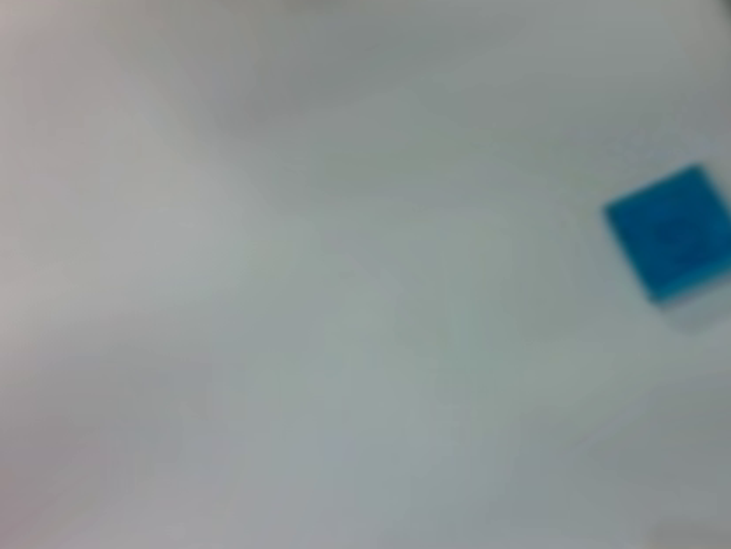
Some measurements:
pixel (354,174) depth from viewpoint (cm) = 36.4
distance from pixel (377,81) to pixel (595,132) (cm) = 8.1
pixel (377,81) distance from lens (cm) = 38.0
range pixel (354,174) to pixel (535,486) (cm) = 12.7
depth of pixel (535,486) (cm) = 29.8
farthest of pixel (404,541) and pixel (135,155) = pixel (135,155)
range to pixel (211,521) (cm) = 31.9
